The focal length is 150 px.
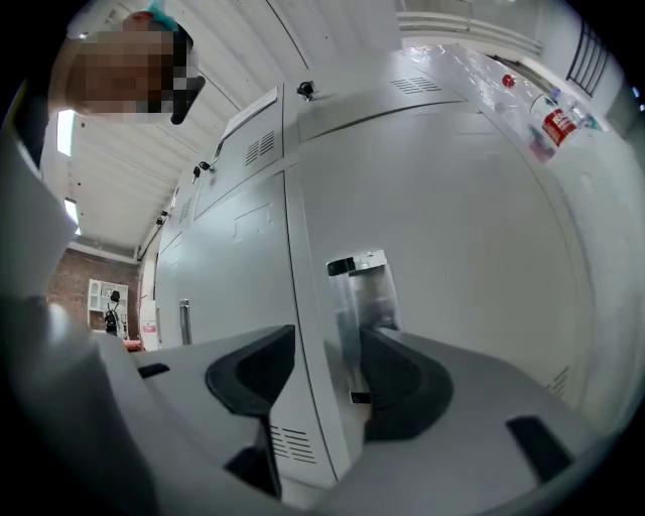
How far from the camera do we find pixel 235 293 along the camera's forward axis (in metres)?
0.172

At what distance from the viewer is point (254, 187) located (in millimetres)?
202

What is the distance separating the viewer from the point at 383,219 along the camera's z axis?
0.124 m

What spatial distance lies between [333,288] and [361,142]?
0.165 m

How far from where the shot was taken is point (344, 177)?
148 mm

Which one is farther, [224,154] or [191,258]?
[224,154]

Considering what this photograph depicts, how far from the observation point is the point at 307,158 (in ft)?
0.574

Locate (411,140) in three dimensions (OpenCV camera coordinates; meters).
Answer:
(0.094, -0.125, 0.128)

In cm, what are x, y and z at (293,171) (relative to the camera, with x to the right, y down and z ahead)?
(-4.0, -10.8, 17.9)

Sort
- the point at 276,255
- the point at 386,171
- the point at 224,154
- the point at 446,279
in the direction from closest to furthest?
the point at 446,279
the point at 386,171
the point at 276,255
the point at 224,154

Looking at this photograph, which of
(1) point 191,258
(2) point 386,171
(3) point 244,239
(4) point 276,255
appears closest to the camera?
(2) point 386,171

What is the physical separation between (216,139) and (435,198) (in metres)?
0.641

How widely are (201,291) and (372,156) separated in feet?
1.010

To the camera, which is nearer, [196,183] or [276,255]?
[276,255]

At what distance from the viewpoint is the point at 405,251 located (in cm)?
11.3

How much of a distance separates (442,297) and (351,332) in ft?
0.255

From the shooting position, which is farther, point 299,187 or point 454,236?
point 299,187

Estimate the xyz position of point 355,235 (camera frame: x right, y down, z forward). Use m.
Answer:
(0.027, -0.018, 0.131)

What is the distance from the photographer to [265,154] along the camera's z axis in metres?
0.216

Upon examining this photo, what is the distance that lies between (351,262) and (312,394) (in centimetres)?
13.3

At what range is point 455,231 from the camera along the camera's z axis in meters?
0.100

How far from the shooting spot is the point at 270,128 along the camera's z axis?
0.237 m

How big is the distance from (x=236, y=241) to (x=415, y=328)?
223mm
